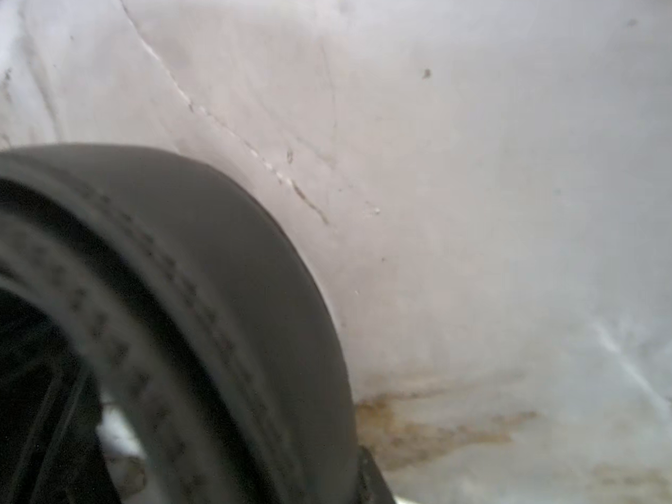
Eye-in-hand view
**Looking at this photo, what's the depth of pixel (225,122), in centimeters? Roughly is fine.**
Estimated at 9 cm.

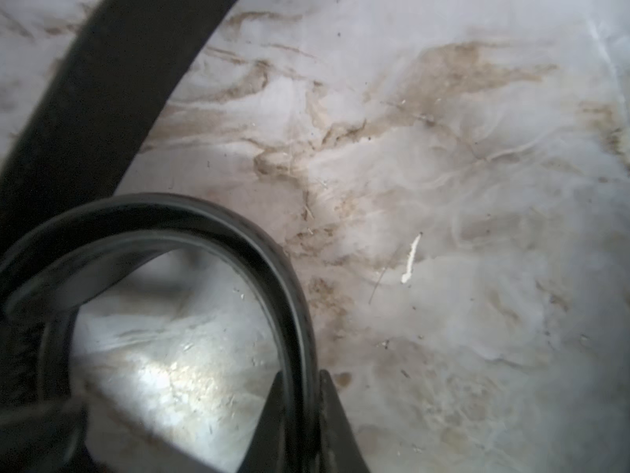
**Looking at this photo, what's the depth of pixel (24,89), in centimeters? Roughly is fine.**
Estimated at 10 cm.

